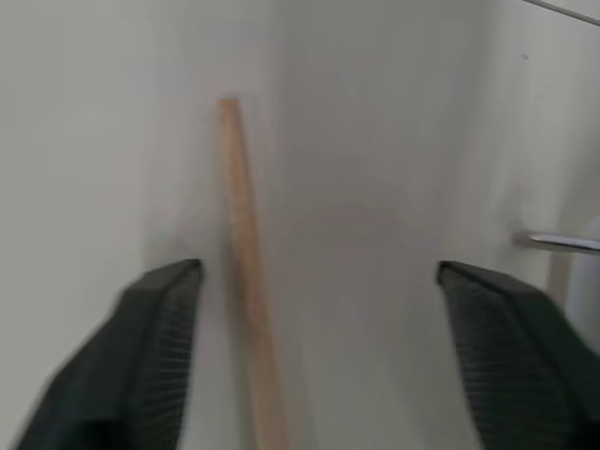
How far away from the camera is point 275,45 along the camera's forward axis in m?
0.116

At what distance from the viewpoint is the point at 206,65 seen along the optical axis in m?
0.111

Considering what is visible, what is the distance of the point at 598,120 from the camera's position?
0.460 ft

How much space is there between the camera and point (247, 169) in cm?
11.1

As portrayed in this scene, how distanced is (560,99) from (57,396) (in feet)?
0.460

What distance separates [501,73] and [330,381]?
92mm

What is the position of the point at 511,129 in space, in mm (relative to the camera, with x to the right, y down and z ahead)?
(56, -25, 132)

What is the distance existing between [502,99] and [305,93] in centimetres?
5.5

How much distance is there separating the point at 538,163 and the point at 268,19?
0.080 meters

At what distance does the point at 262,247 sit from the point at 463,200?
52 millimetres

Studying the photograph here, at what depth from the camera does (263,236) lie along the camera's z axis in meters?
0.111

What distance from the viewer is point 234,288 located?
110 mm

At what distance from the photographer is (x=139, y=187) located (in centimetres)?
10.6

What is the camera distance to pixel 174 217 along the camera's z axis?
107mm

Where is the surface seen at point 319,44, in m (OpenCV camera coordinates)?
(0.004, -0.043, 0.118)

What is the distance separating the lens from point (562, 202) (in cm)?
13.4

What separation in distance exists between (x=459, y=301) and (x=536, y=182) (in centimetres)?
5.5

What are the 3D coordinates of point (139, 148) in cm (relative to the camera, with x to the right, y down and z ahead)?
(-3.5, -1.7, 10.6)
